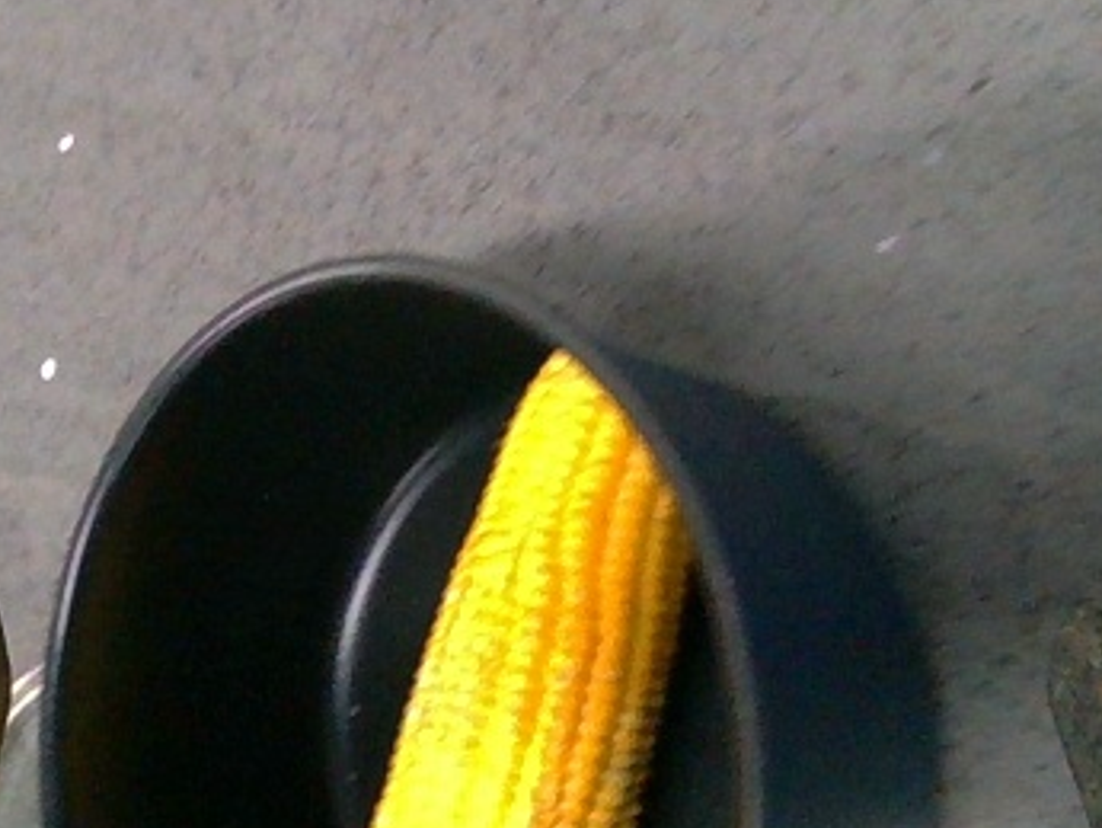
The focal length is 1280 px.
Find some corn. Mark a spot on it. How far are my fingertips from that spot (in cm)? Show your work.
Where the fingertips would meet: at (497, 633), depth: about 10.0 cm
Corn: at (506, 813), depth: about 23.4 cm
Forward = object depth - fingertip depth = 23.4 - 10.0 = 13.4 cm
Right of the fingertips: about 1.2 cm
Down from the fingertips: about 6.3 cm
Distance = sqrt(forward^2 + right^2 + down^2) = sqrt(13.4^2 + 1.2^2 + 6.3^2) = 14.9 cm
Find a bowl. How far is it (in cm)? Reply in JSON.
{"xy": [279, 509], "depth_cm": 31.1}
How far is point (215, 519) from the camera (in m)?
0.301
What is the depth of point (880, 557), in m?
0.239
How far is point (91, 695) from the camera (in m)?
0.286
